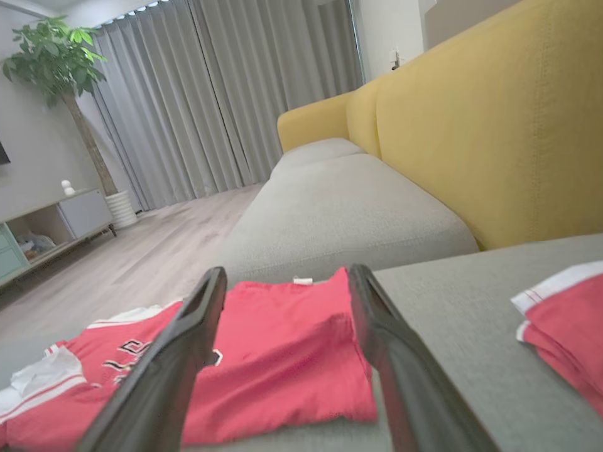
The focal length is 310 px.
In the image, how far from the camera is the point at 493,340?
0.24 metres

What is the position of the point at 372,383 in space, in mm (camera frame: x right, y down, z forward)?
(53, 118, 226)

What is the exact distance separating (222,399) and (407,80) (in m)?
1.03

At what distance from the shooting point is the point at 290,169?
1541 mm

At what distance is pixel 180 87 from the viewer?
11.275 feet

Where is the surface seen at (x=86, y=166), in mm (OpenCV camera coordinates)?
(-2226, -621, 3109)

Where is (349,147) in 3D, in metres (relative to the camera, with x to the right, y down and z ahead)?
(0.277, -0.455, 1.867)

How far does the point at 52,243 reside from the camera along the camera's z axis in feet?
7.53

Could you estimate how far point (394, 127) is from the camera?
1.19 metres

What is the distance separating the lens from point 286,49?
3320 millimetres

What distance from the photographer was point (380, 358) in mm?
78

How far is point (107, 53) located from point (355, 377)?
4307 mm

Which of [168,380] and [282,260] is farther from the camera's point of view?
[282,260]

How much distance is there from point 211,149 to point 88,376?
3.59 meters

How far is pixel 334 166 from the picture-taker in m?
1.30

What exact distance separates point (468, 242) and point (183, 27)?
373.6cm

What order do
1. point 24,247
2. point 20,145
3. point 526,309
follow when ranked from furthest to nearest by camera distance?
point 20,145
point 24,247
point 526,309

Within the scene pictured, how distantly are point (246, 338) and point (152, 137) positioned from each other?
152.66 inches

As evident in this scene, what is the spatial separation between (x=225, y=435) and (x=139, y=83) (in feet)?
13.33

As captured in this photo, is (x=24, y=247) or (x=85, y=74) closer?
(x=24, y=247)

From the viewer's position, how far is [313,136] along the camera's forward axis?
2819 mm

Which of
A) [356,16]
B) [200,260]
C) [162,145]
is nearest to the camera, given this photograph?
[200,260]

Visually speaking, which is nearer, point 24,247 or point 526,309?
point 526,309
